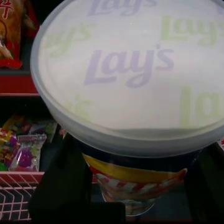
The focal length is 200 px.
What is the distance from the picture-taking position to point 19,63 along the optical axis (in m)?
0.420

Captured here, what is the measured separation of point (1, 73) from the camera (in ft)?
1.341

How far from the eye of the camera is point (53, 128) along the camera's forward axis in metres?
0.826

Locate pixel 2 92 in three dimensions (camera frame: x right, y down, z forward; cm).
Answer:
(-21.8, -3.9, 41.5)

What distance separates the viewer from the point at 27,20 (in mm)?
518

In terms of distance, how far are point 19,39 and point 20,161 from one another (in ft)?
1.422

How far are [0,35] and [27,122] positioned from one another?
19.58 inches

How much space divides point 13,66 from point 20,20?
136mm

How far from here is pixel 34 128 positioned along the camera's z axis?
83.3cm

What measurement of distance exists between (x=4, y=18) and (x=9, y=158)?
0.490 meters

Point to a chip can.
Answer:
[147,62]

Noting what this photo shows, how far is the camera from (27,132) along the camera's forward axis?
2.692ft

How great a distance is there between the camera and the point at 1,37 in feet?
1.372

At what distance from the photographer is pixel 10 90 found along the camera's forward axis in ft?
1.354

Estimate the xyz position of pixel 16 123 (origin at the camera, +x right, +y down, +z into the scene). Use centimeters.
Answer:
(-39.0, 5.1, 84.4)
